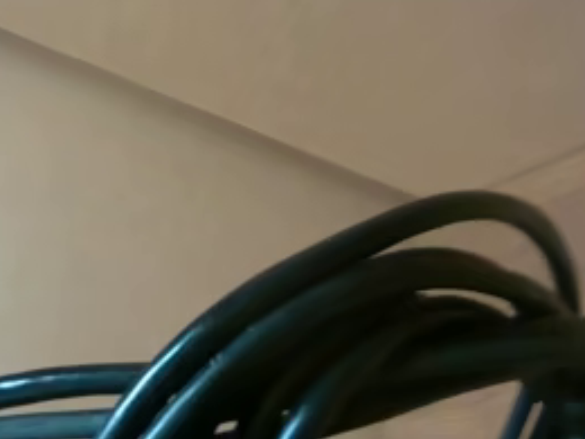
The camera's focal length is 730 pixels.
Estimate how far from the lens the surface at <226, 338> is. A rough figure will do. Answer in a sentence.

I'd estimate 0.09 m.

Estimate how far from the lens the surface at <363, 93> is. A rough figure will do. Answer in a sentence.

I'd estimate 0.79 m.

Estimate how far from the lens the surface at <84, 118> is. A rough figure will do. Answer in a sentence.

I'd estimate 0.94 m.

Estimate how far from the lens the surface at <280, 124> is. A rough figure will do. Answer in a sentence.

I'd estimate 0.90 m.

